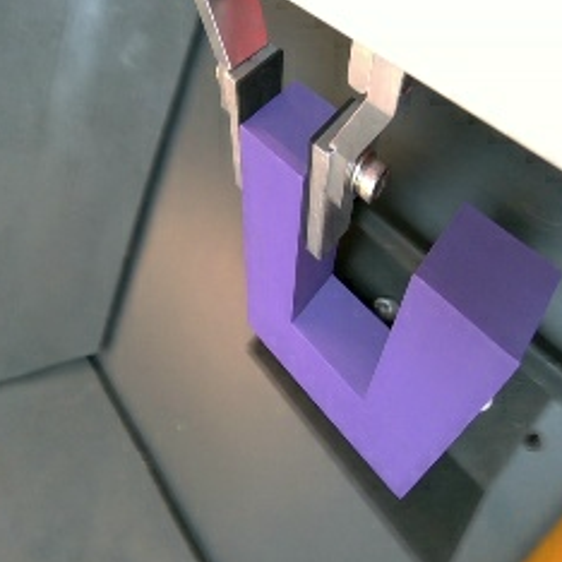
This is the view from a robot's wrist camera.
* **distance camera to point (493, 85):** 6.5 cm.
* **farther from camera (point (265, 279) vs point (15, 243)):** Point (15, 243).
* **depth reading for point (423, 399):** 12.6 cm.
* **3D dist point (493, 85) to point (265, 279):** 11.7 cm.
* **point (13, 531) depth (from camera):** 28.9 cm.
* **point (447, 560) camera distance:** 16.1 cm.
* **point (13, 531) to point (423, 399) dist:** 33.0 cm.
